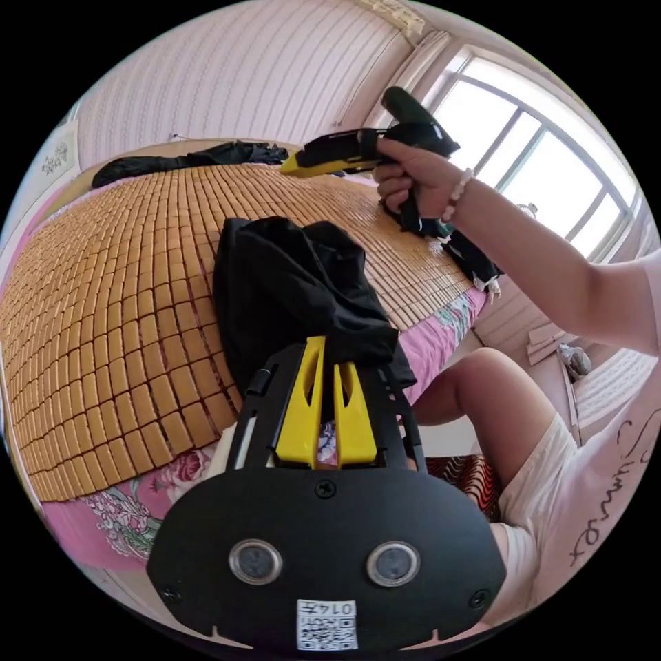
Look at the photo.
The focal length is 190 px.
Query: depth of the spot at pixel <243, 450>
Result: That's 6.0 cm.
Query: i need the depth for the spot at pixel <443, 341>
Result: Its depth is about 42.9 cm.
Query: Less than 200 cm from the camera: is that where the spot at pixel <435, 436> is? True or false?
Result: true
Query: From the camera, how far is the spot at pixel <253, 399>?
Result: Close to 7.7 cm.
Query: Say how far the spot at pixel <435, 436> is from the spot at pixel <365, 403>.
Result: It comes to 127.3 cm.
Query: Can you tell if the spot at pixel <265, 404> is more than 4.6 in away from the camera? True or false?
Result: false
